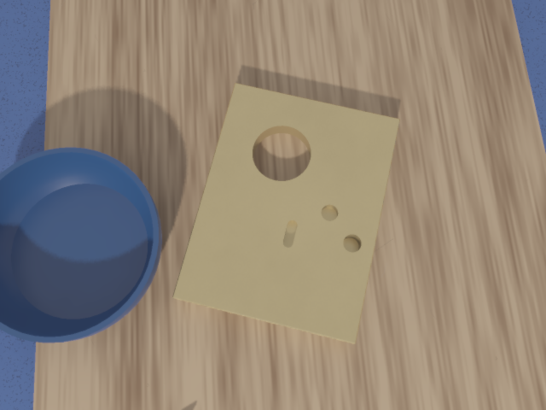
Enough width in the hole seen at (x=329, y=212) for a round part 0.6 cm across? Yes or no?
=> Yes
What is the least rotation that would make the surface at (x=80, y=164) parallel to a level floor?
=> 72°
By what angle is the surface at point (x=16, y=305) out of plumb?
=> 34°
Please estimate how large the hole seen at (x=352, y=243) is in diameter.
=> 1.0 cm
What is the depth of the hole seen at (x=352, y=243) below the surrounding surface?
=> 0.9 cm
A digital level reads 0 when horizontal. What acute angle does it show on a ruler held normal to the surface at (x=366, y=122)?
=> 90°
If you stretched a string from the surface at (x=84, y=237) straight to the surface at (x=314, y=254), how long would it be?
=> 12.5 cm
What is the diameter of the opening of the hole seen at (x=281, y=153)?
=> 3.3 cm
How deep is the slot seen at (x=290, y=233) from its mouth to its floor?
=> 0.6 cm
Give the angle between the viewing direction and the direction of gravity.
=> 15°
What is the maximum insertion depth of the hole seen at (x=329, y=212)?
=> 0.5 cm
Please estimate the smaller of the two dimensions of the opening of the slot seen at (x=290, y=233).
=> 0.5 cm
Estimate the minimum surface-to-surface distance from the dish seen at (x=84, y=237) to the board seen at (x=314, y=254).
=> 1.2 cm
